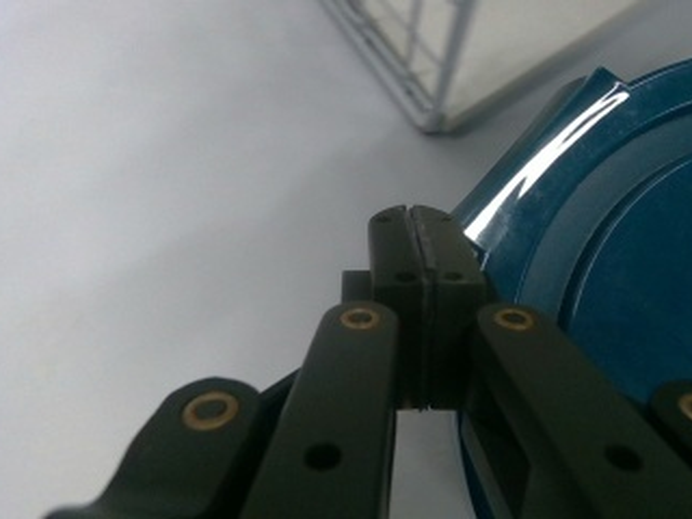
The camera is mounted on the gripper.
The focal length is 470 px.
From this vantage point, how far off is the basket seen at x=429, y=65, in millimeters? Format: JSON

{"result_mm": 159}

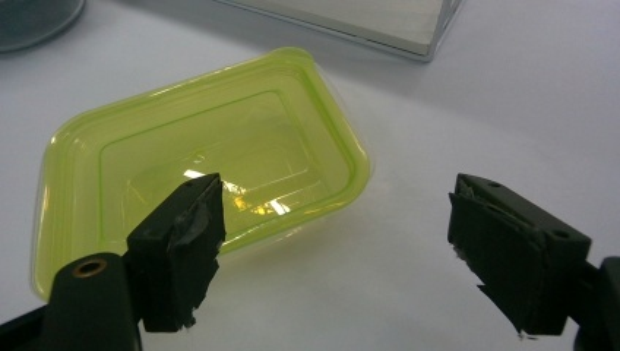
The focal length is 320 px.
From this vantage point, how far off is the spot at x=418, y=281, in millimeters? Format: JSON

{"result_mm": 166}

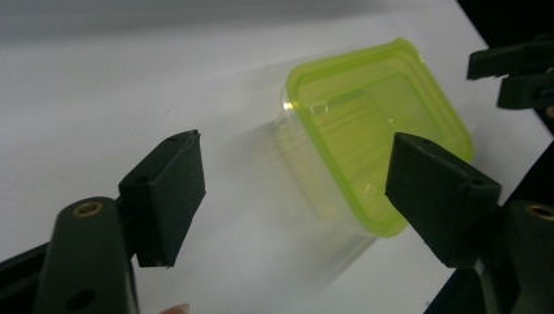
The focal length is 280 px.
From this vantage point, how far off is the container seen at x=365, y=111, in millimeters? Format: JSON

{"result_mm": 257}

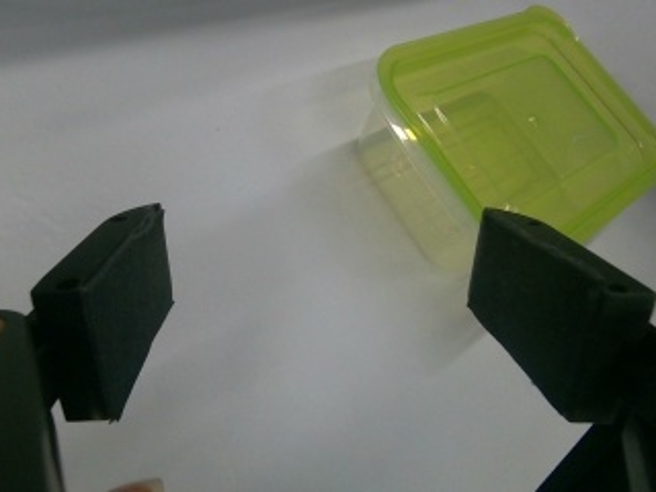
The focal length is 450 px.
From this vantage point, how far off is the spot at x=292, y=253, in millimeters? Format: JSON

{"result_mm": 190}

